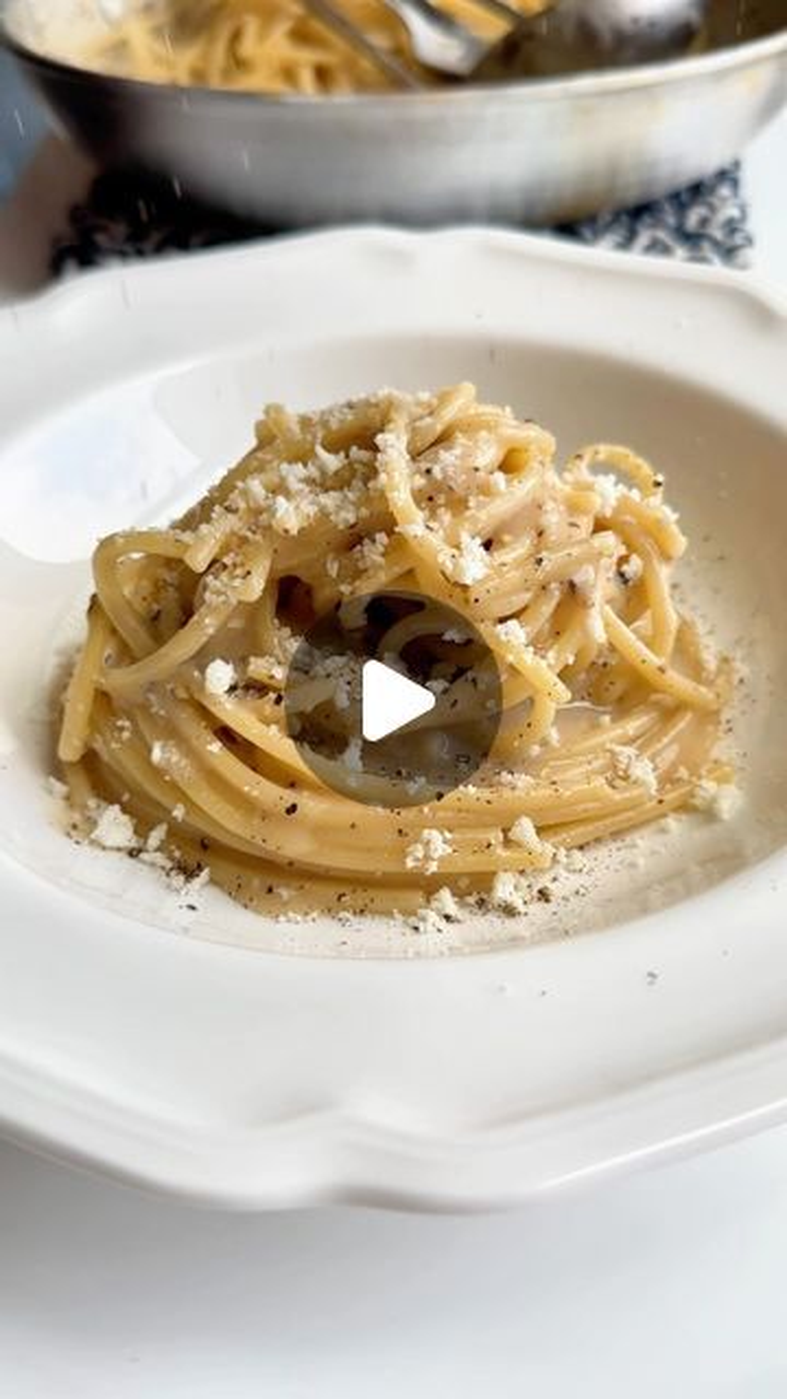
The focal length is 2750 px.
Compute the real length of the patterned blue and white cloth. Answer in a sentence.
It's about 200 mm long.

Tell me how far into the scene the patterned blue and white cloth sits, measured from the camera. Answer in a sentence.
The patterned blue and white cloth sits about 816 mm away.

